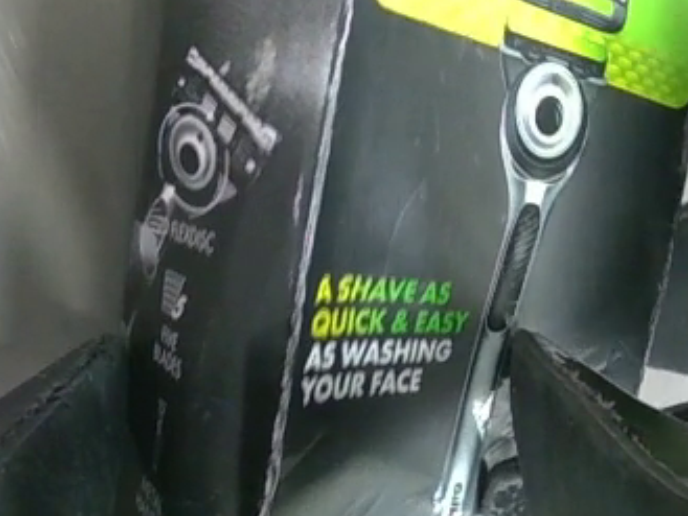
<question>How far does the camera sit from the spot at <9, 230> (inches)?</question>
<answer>Roughly 5.5 in from the viewpoint.</answer>
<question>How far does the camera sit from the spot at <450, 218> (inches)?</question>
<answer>Roughly 5.1 in from the viewpoint.</answer>
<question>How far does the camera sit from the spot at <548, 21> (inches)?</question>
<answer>Roughly 5.4 in from the viewpoint.</answer>
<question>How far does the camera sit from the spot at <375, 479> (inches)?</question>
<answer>Roughly 5.0 in from the viewpoint.</answer>
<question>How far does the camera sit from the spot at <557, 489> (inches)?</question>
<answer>Roughly 4.7 in from the viewpoint.</answer>
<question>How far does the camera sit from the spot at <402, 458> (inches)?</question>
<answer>Roughly 5.2 in from the viewpoint.</answer>
